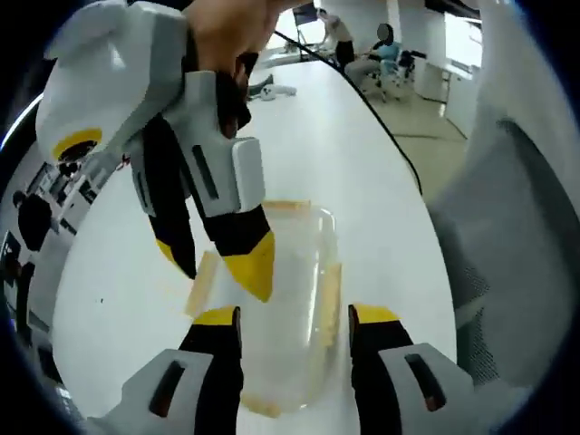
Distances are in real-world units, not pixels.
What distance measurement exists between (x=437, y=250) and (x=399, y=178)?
0.133m

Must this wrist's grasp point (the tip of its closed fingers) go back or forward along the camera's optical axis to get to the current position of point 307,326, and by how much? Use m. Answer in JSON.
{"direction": "forward", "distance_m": 0.051}

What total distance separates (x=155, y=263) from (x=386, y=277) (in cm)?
34.3

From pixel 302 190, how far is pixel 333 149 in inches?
4.65

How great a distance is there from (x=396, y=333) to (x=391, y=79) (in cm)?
412.4

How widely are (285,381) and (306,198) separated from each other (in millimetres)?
241

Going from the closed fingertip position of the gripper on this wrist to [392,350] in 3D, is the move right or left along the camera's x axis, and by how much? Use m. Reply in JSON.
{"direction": "right", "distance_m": 0.040}

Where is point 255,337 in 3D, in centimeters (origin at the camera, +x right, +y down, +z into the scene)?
(-4.3, 12.8, 17.5)

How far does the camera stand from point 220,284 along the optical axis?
8.62 inches

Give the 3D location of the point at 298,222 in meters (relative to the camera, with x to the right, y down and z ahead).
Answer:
(0.005, 0.006, 0.256)

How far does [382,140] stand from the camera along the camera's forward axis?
13.49 inches

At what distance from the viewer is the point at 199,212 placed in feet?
0.294

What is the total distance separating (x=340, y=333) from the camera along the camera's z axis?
0.165 m

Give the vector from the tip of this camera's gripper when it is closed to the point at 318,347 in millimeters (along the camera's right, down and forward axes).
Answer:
(26, 79, 35)

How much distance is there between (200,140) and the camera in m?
0.068

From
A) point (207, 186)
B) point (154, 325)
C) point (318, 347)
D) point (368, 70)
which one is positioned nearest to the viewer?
point (207, 186)

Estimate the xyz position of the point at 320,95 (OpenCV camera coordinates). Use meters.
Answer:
(0.087, -0.421, 0.561)

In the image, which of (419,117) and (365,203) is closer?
(365,203)

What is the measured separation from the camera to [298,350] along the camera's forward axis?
0.161 m

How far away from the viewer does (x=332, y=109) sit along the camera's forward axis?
0.469m

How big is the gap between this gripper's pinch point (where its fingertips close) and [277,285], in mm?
90

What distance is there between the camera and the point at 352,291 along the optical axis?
18.9 centimetres

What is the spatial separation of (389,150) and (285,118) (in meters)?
0.292

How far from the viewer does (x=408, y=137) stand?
5.627 ft

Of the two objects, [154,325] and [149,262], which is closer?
[154,325]

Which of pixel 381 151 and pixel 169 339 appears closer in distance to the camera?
pixel 169 339

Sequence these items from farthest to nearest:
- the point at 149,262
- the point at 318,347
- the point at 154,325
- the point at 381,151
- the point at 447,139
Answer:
the point at 447,139 > the point at 381,151 > the point at 149,262 > the point at 154,325 > the point at 318,347
